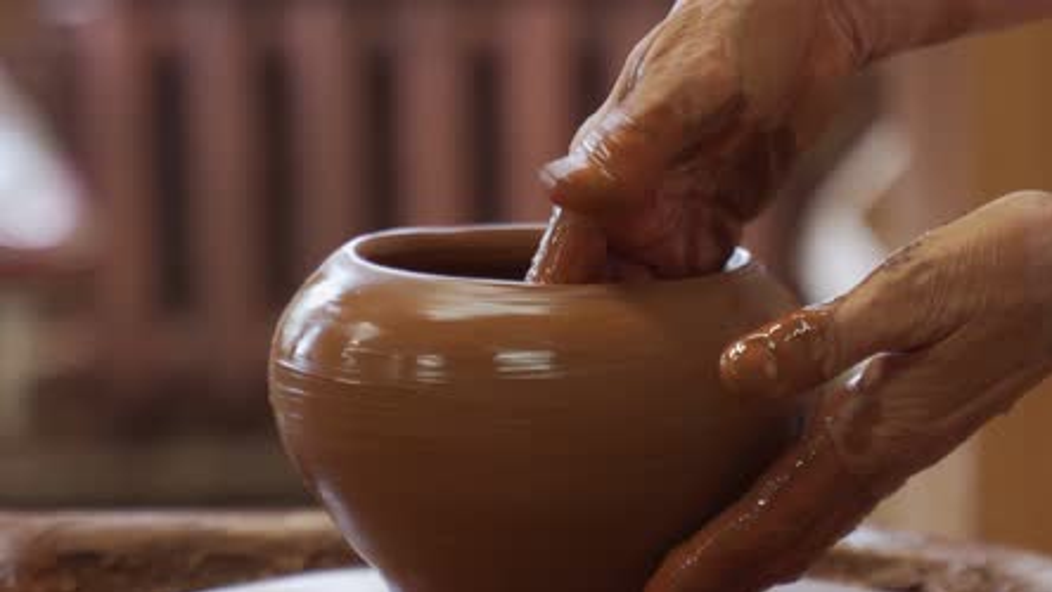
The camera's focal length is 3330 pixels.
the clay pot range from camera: 0.968 metres.
